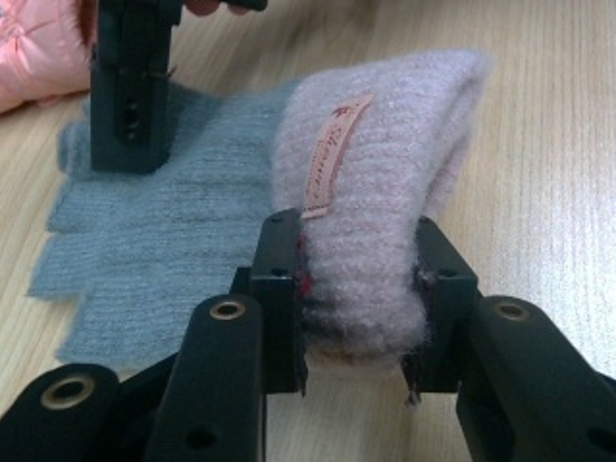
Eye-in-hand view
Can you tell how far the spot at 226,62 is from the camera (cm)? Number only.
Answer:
20
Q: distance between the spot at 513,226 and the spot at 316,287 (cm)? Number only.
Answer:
7
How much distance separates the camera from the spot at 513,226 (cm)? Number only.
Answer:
12
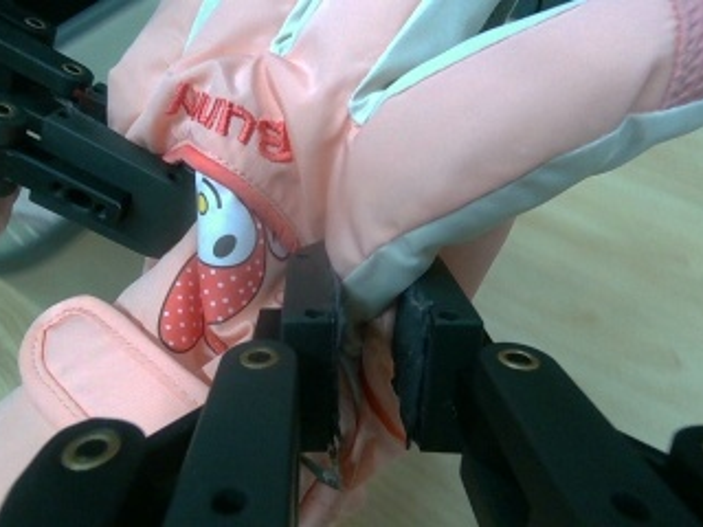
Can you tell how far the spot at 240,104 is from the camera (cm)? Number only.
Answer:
9
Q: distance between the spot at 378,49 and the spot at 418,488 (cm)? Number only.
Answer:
20
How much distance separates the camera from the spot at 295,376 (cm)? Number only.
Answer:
7
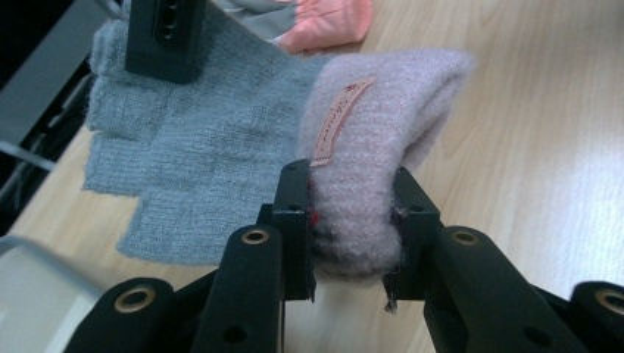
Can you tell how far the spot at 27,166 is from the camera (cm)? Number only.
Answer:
151
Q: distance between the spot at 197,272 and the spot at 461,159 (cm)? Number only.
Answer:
22
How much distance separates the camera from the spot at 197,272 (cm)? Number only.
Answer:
26
